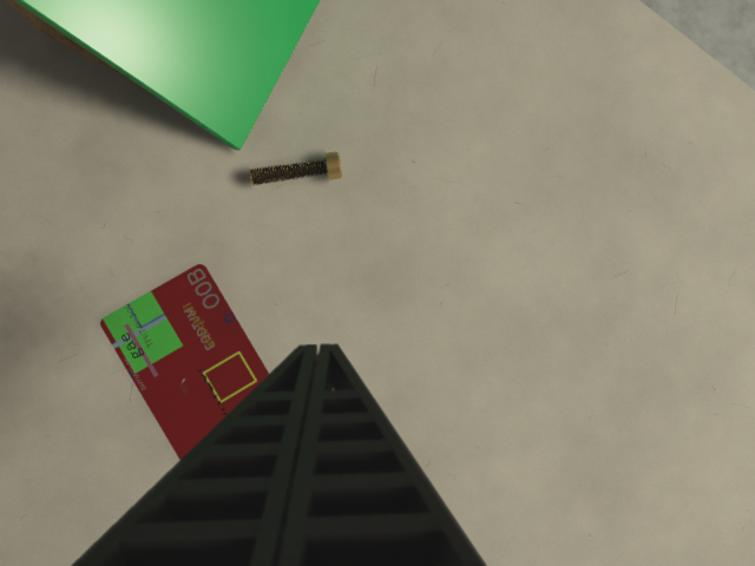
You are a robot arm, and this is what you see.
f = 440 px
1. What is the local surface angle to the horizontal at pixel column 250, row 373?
0 deg.
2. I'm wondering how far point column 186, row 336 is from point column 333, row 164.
104 millimetres.
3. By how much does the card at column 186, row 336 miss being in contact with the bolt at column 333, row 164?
44 millimetres.
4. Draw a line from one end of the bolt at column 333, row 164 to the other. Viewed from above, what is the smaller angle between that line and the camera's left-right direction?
9 deg.
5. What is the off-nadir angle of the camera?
5 deg.
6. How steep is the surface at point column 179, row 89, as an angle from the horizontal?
42 deg.
